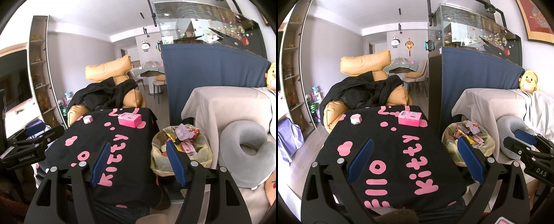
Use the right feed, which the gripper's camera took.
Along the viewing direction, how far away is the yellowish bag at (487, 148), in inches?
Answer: Estimated at 13.5 in.
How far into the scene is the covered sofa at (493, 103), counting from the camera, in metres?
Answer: The covered sofa at (493, 103) sits about 0.420 m away.
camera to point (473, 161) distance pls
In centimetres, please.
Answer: It's 7.3 cm away.
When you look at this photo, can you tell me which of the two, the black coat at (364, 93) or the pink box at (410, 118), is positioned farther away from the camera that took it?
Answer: The black coat is deeper.
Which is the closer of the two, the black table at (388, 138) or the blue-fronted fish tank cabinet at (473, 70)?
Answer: Closer: the black table
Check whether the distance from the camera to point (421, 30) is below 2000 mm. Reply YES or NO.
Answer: NO
